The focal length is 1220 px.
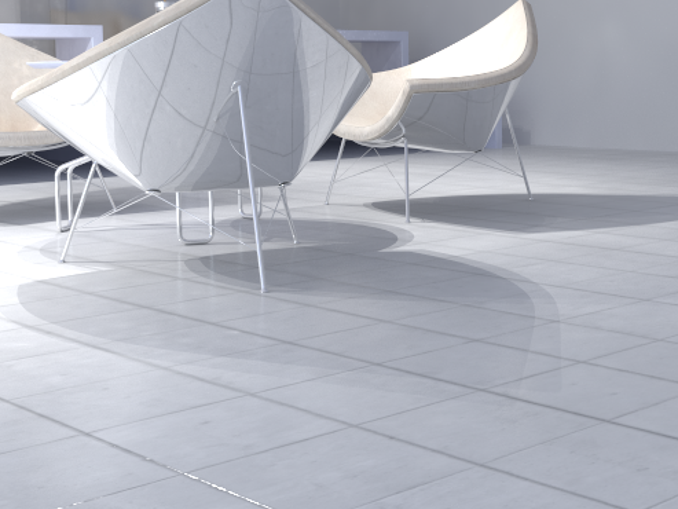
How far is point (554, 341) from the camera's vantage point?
2.23m

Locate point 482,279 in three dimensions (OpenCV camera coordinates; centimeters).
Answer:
(34, 6, 290)

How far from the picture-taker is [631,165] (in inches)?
238

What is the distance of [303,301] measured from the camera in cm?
270

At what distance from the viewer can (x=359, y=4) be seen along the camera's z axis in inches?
354

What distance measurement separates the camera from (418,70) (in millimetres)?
4679

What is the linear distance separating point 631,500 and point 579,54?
6.31 metres

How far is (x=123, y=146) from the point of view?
296cm

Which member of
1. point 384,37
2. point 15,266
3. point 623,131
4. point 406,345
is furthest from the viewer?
point 384,37

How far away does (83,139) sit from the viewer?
9.84ft

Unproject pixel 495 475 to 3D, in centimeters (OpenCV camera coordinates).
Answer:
(20, 27, 153)

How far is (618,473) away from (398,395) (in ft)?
1.57

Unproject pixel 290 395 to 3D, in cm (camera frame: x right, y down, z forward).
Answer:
(-7, 22, 194)

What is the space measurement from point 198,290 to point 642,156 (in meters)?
4.33

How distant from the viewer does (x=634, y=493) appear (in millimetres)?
1440

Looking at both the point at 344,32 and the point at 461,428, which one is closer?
the point at 461,428

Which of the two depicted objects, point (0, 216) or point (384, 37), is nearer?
point (0, 216)

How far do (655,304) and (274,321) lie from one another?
79 cm

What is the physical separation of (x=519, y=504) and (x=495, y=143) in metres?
6.21

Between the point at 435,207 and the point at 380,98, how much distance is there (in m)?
0.50

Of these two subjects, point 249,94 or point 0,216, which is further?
point 0,216

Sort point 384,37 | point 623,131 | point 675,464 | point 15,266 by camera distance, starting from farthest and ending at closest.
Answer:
point 384,37
point 623,131
point 15,266
point 675,464

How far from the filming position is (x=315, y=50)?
9.60ft
